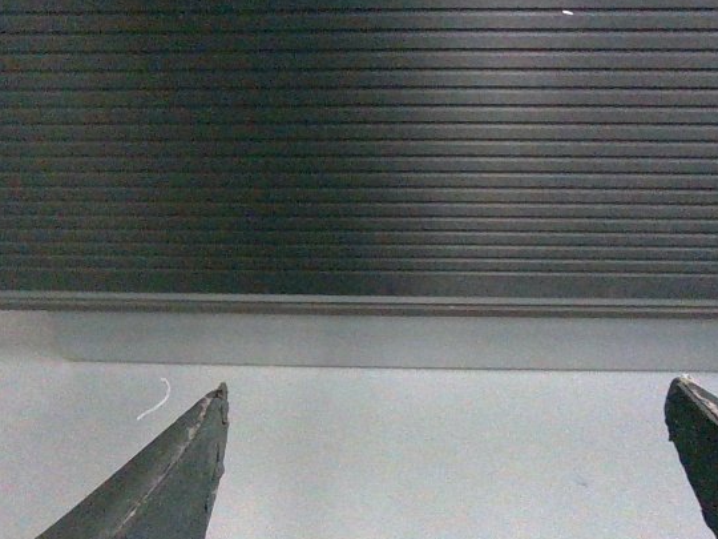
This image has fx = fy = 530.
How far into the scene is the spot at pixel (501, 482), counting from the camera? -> 75.9 centimeters.
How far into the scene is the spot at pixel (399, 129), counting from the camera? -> 71.7 centimeters.
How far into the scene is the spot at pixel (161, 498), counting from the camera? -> 7.9 centimeters.
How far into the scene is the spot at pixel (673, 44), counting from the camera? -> 63.5 centimeters.
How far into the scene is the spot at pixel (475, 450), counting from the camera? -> 81.3 centimeters.
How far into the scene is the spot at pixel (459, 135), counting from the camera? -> 71.3 centimeters.
